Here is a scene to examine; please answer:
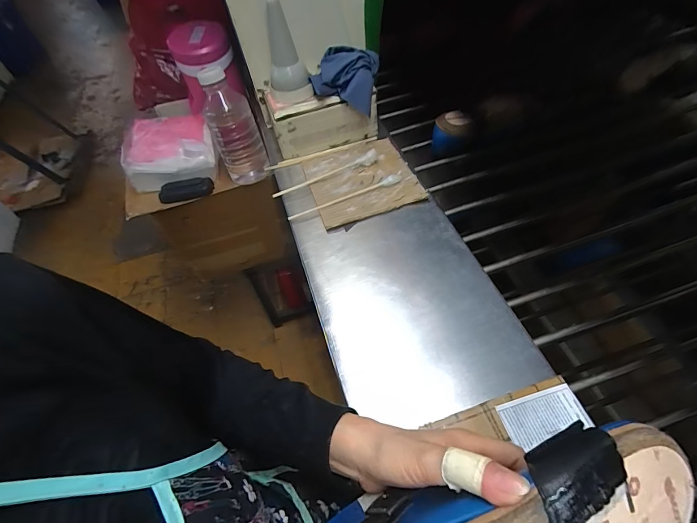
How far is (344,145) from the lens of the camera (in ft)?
2.266

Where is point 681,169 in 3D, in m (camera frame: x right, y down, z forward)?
(0.604, -0.166, 0.641)

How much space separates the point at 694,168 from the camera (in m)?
0.632

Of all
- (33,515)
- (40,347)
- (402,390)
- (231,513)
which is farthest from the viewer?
(402,390)

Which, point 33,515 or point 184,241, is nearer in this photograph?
point 33,515

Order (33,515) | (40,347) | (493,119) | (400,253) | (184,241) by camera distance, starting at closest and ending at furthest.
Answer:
(33,515)
(40,347)
(400,253)
(493,119)
(184,241)

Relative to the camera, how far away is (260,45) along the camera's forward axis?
3.356 ft

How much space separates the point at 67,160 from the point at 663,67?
274.8 centimetres

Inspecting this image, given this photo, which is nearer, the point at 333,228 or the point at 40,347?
the point at 40,347

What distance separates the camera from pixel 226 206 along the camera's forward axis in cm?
80.4

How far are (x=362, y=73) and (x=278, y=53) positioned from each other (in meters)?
0.566

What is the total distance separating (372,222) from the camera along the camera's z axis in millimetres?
567

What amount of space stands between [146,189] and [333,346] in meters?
0.597

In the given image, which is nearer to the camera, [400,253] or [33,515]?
[33,515]

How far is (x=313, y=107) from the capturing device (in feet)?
2.044

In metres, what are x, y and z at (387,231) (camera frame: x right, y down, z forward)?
(0.061, -0.046, 0.547)

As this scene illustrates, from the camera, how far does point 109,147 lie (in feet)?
7.405

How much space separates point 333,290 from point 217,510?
12.63 inches

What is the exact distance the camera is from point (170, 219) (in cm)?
79.5

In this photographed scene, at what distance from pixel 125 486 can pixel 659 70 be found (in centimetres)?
107.9

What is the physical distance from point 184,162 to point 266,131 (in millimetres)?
184

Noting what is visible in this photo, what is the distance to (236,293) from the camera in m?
1.453

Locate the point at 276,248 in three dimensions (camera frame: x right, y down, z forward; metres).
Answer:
(-0.200, -0.035, 0.977)
